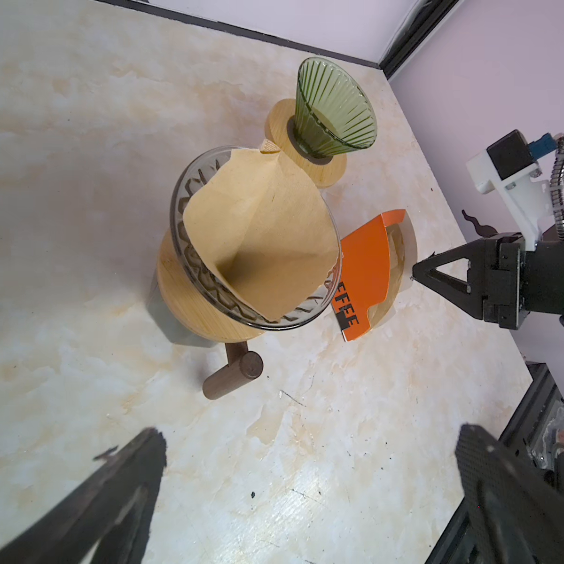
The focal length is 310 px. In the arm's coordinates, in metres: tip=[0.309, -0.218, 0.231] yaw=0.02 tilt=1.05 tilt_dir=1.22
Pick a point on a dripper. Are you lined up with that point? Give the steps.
Dripper: at (204, 273)
Going straight down, the gripper lands at: (166, 445)
Gap right in the picture ≈ -0.026 m, ignoring height (the point only appears right of the landing spot because of the viewpoint)
Gap up in the picture ≈ 0.072 m
Picture right, in the arm's axes = (cos(yaw), sin(yaw)) = (cos(0.02), sin(0.02)) = (1.000, 0.020)
Picture up, in the arm's axes = (-sin(yaw), cos(yaw)) = (-0.020, 1.000)
Move = gap right · picture right + gap up · picture up = -0.026 · (1.000, 0.020) + 0.072 · (-0.020, 1.000) = (-0.027, 0.071) m
Goal = tip + move = (0.309, -0.218) + (-0.027, 0.071) = (0.282, -0.147) m
Length of the move = √((-0.027)² + 0.071²) = 0.076 m
Lined up (within 0.02 m)? 0.076 ≥ 0.02, so no
